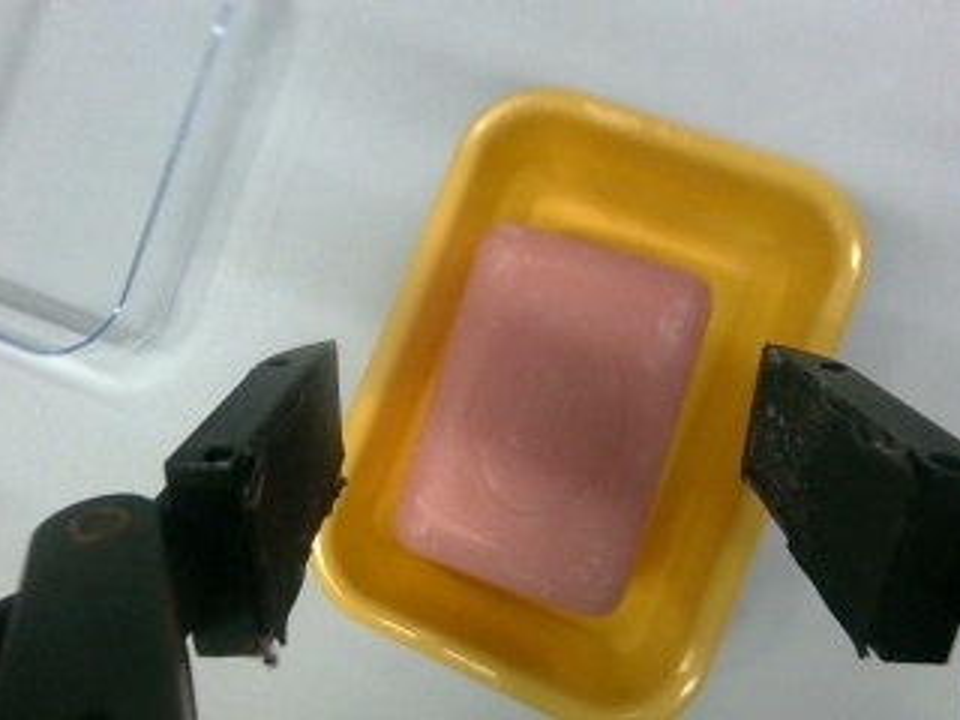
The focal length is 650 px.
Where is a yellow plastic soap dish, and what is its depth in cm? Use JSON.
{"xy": [580, 169], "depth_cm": 16.1}
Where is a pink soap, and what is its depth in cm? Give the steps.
Position in the image: (580, 322)
Edges: (500, 584), (604, 246)
Span in pixels = √((604 - 500)² + (584 - 246)²) = 354 px
Real span ≈ 7.6 cm
Depth = focal length × real span / span in pixels = 650 × 7.6 / 354 = 14.0 cm
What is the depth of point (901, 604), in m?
0.069
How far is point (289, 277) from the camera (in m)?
0.191
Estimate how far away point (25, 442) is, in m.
0.200
